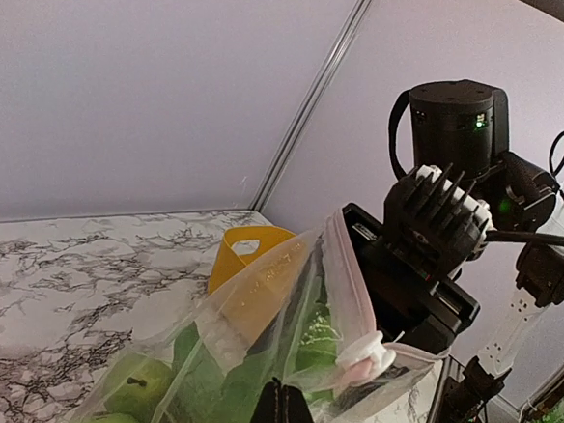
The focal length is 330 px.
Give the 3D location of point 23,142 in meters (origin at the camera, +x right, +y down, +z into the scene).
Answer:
(-0.421, -0.118, 0.410)

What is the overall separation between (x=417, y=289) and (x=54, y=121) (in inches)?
22.22

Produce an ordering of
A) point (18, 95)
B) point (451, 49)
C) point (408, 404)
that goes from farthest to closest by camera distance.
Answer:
point (451, 49) → point (408, 404) → point (18, 95)

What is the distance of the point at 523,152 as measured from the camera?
24.76 inches

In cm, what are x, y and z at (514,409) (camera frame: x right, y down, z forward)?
(62.7, 52.2, 60.5)

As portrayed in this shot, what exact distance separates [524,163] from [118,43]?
1.907 feet

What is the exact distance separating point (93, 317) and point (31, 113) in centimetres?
33.5

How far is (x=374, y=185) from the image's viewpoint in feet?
2.813

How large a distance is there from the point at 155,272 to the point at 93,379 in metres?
0.246

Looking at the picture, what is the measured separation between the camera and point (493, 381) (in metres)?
0.454

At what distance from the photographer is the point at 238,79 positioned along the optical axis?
0.703 metres

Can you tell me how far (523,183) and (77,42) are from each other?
594mm

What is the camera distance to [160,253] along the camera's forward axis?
0.586 m

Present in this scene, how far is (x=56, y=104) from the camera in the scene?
0.428m

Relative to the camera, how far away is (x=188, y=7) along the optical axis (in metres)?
0.508

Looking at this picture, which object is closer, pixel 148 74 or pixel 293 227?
pixel 148 74

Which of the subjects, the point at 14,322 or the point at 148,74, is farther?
the point at 148,74

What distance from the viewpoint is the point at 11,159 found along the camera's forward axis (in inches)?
15.90

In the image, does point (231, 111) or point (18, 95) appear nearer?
point (18, 95)

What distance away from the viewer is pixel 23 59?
34.4cm

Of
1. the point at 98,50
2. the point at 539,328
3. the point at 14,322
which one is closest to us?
the point at 14,322

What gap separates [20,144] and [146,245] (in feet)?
0.985

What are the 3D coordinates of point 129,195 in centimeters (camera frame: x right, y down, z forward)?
(-32.5, -3.6, 64.8)
